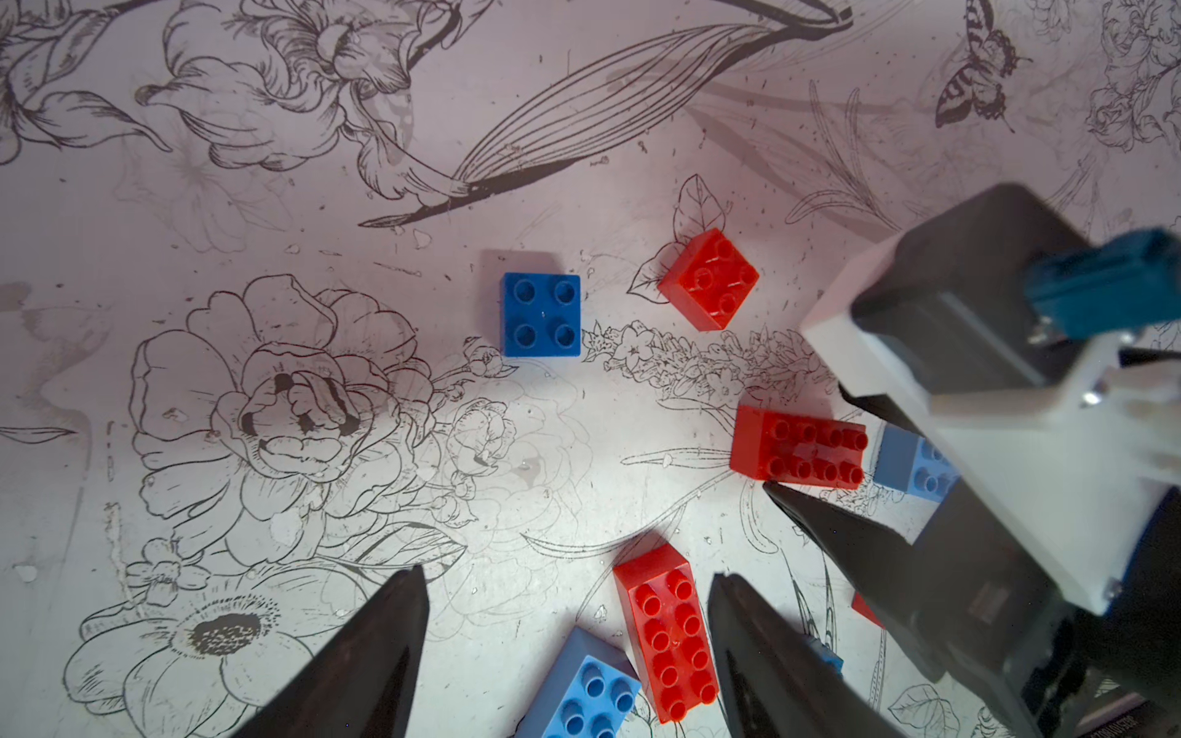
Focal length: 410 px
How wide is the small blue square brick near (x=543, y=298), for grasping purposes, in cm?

About 3.2 cm.

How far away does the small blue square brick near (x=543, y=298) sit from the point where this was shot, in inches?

It's about 6.6 in away.

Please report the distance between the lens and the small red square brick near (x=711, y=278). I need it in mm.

The camera is 181 mm from the small red square brick near (x=711, y=278).

